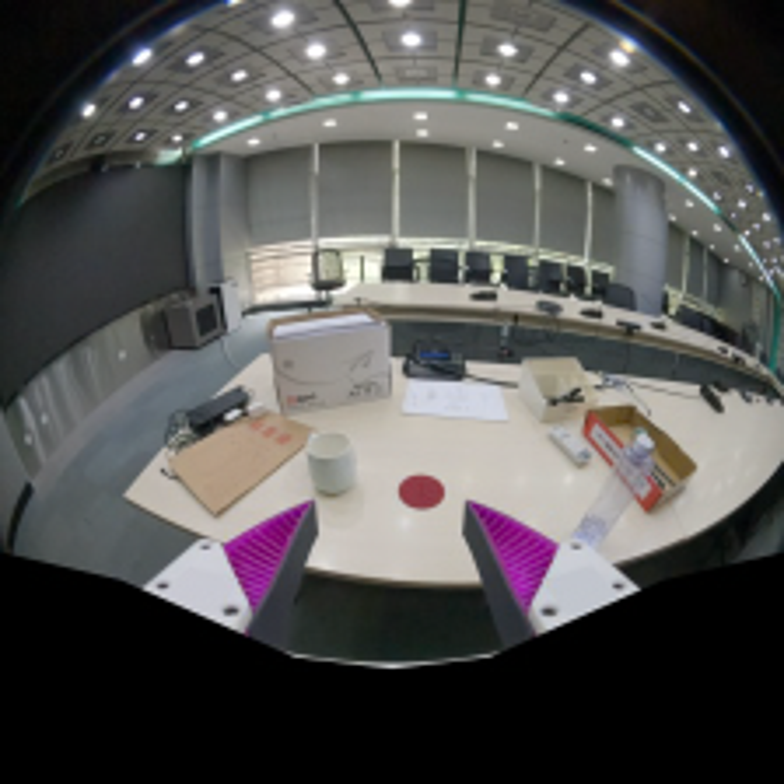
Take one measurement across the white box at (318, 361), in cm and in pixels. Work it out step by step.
Actual size ~ 29.5 cm
Edge pixels: (276, 367), (387, 352)
Size in pixels = sqrt((387 - 276)**2 + (367 - 352)**2) = 112 px
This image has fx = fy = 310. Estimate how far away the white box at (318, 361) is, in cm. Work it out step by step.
Distance = focal length * actual size / size in pixels = 310 * 29.5 / 112 = 81.7 cm
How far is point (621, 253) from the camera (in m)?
3.317
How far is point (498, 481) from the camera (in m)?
0.593
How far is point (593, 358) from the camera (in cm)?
296.4
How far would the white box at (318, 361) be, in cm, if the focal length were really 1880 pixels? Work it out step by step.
Distance = focal length * actual size / size in pixels = 1880 * 29.5 / 112 = 495.2 cm
